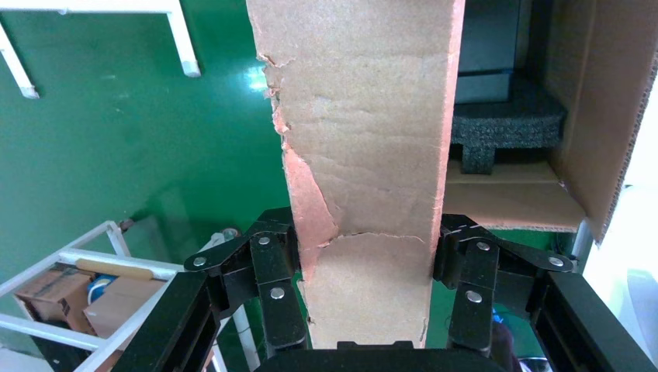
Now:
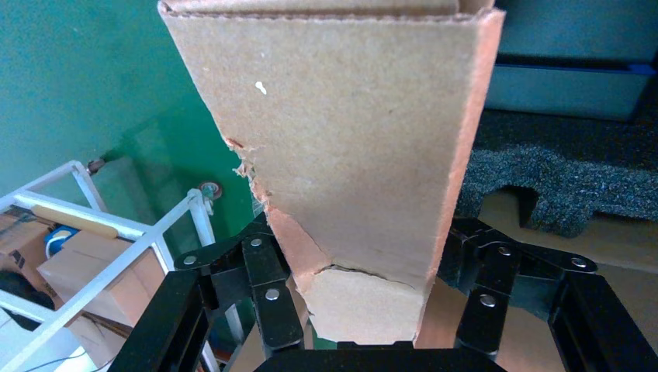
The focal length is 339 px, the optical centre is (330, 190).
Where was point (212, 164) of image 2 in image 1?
[231, 213]
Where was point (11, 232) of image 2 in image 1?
[57, 283]
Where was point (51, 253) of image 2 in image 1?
[92, 300]
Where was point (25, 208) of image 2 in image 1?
[68, 264]
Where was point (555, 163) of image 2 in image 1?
[465, 123]
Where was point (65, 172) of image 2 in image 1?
[101, 231]
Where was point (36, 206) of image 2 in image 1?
[79, 260]
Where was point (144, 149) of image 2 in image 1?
[170, 205]
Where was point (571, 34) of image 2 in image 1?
[467, 57]
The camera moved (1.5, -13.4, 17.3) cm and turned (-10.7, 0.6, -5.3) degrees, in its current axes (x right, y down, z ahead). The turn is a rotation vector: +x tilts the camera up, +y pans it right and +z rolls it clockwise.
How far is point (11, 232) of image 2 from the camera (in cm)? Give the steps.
In image 1: (57, 283)
Lens distortion: small
Corrected for the turn = (57, 283) rotated by (10.7, -0.6, 5.3) degrees = (54, 193)
Shift in x = 54 − 11 = 43 px
Pixels from centre = 54 − 330 = -276 px
Depth = (focal length × move right − pixels from centre × move ahead) ÷ shift = (339 × 1.5 − (-276) × 17.3) ÷ 43 = (508.5 − (-4774.8)) ÷ 43 = 5283.3 ÷ 43 = 122.9 cm
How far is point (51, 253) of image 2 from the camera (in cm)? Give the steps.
In image 1: (92, 300)
Lens distortion: small
Corrected for the turn = (92, 300) rotated by (10.7, -0.6, 5.3) degrees = (89, 212)
Shift in y = 212 − 253 = -41 px
Pixels from centre = 212 − 190 = 22 px
Depth = (focal length × move down − pixels from centre × move ahead) ÷ shift = (339 × (-13.4) − 22 × 17.3) ÷ (-41) = (-4542.6 − 380.6) ÷ (-41) = -4923.2 ÷ (-41) = 120.1 cm
